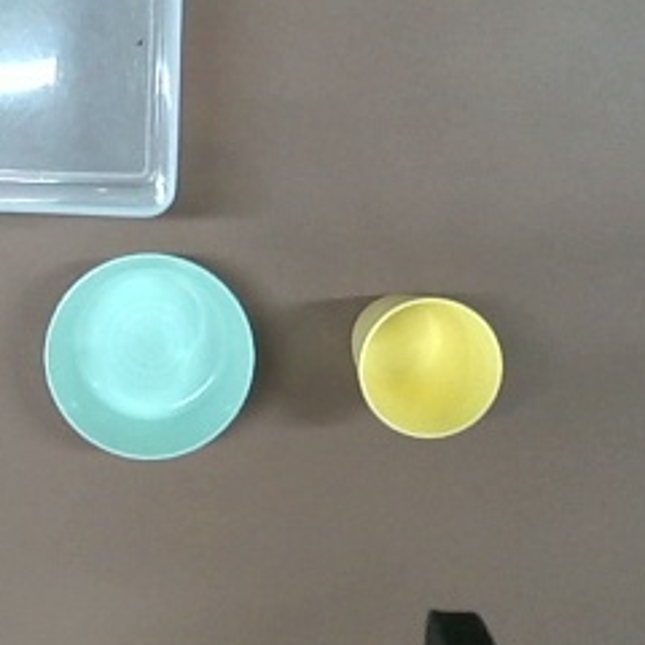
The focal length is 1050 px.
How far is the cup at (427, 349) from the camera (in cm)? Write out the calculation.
Real size ≈ 7.7 cm
Endpoints: (427, 296), (427, 436)
Size in the image = 436 − 296 = 140 px
Distance from the camera = focal length × real size ÷ size in the image = 1050 × 7.7 ÷ 140 = 57.8 cm
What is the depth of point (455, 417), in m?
0.570
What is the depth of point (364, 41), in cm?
61.4
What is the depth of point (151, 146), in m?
0.622
